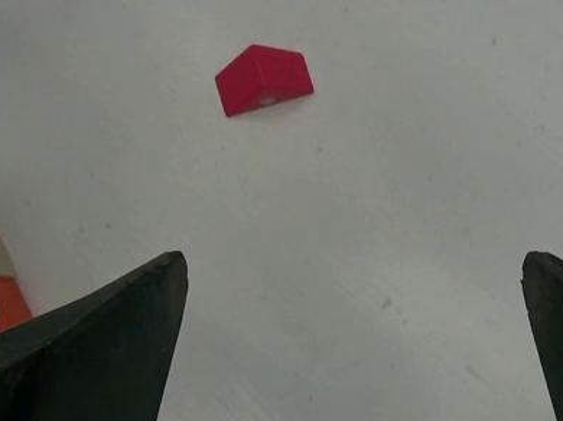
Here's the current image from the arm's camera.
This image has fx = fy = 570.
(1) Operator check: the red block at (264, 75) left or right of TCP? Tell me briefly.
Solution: I'm going with left.
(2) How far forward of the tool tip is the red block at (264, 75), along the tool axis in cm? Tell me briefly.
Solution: 17.8 centimeters forward.
